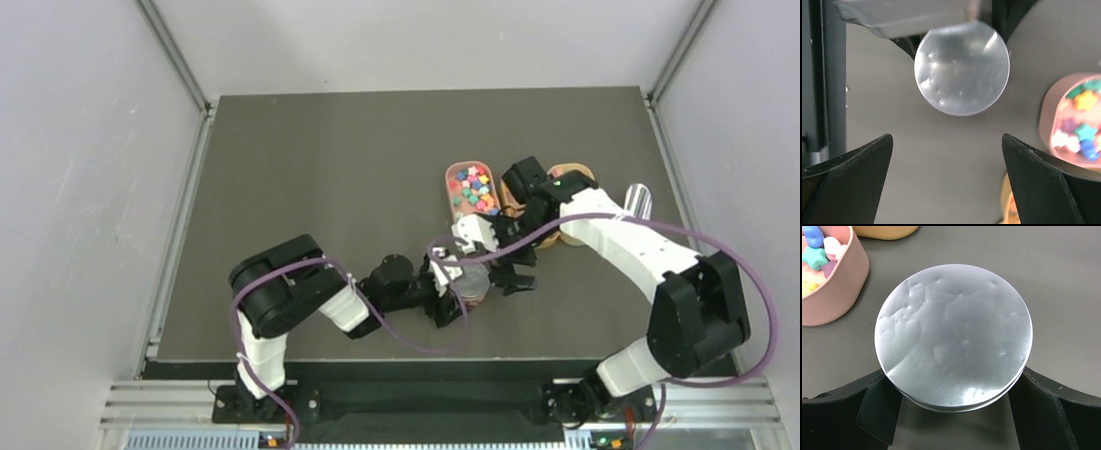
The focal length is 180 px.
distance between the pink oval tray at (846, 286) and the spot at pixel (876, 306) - 3.0 cm
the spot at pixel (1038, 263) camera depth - 19.1 cm
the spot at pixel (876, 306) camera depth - 17.5 cm
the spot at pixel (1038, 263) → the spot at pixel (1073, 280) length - 3.8 cm
